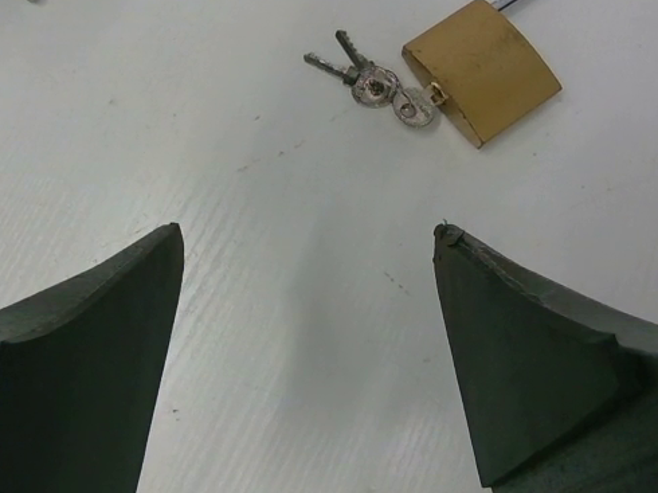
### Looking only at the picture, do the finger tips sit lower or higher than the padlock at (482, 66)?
Lower

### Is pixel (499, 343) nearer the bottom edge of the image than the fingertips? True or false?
True

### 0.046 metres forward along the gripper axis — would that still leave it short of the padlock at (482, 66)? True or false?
True

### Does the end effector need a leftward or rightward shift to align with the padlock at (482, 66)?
Right

